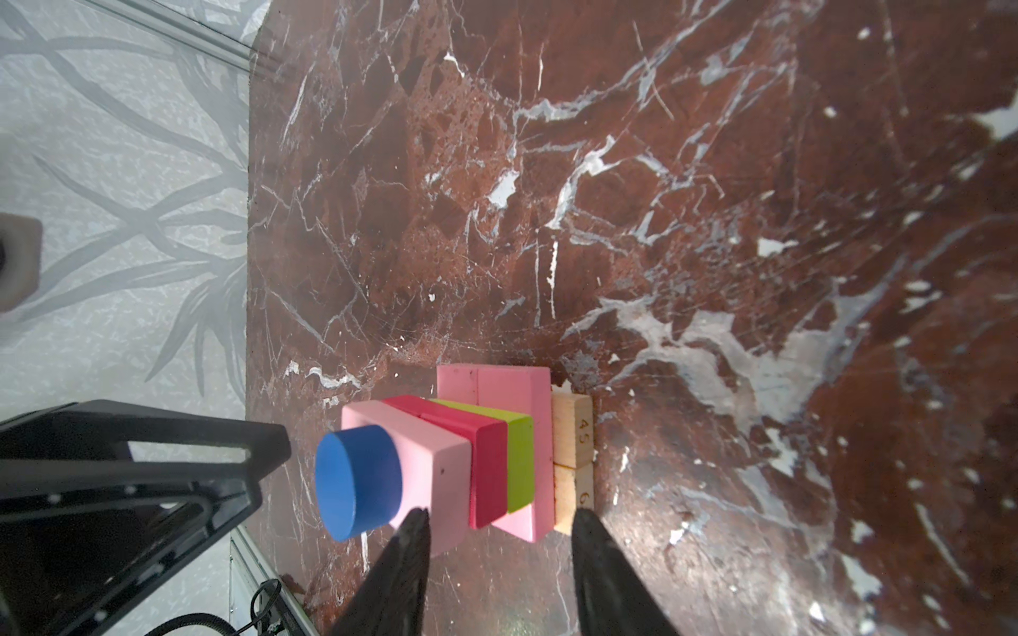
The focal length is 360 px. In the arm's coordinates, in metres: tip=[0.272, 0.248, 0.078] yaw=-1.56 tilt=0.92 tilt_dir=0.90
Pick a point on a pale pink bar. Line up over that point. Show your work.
Pale pink bar: at (432, 451)
Where the gripper would land: (615, 462)
Error right in the picture ≈ -0.017 m
Error up in the picture ≈ 0.016 m
Picture right, in the arm's axes = (cos(yaw), sin(yaw)) = (cos(-1.56), sin(-1.56)) = (0.011, -1.000)
Picture up, in the arm's axes = (-sin(yaw), cos(yaw)) = (1.000, 0.011)
Move = error right * picture right + error up * picture up = -0.017 * (0.011, -1.000) + 0.016 * (1.000, 0.011) = (0.016, 0.017) m
Goal = tip + move = (0.272, 0.248) + (0.016, 0.017) = (0.288, 0.265) m
Distance to move = sqrt(0.016^2 + 0.017^2) = 0.023 m
Lined up before moving (within 0.02 m)? 0.023 >= 0.02, so no
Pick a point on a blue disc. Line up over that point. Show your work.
Blue disc: at (358, 475)
Where the gripper would land: (615, 462)
Error right in the picture ≈ -0.033 m
Error up in the picture ≈ 0.009 m (measured in the arm's xy plane; from this camera angle, the point appears below the landing spot)
Picture right, in the arm's axes = (cos(yaw), sin(yaw)) = (cos(-1.56), sin(-1.56)) = (0.011, -1.000)
Picture up, in the arm's axes = (-sin(yaw), cos(yaw)) = (1.000, 0.011)
Move = error right * picture right + error up * picture up = -0.033 * (0.011, -1.000) + 0.009 * (1.000, 0.011) = (0.009, 0.033) m
Goal = tip + move = (0.272, 0.248) + (0.009, 0.033) = (0.281, 0.281) m
Distance to move = sqrt(0.009^2 + 0.033^2) = 0.034 m
Lined up before moving (within 0.02 m)? 0.034 >= 0.02, so no
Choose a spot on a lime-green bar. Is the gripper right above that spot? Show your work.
Lime-green bar: at (517, 422)
Where the gripper would land: (615, 462)
Error right in the picture ≈ -0.016 m
Error up in the picture ≈ 0.018 m
Picture right, in the arm's axes = (cos(yaw), sin(yaw)) = (cos(-1.56), sin(-1.56)) = (0.011, -1.000)
Picture up, in the arm's axes = (-sin(yaw), cos(yaw)) = (1.000, 0.011)
Move = error right * picture right + error up * picture up = -0.016 * (0.011, -1.000) + 0.018 * (1.000, 0.011) = (0.018, 0.016) m
Goal = tip + move = (0.272, 0.248) + (0.018, 0.016) = (0.290, 0.264) m
Distance to move = sqrt(0.018^2 + 0.016^2) = 0.024 m
Lined up (within 0.02 m)? 0.024 >= 0.02, so no
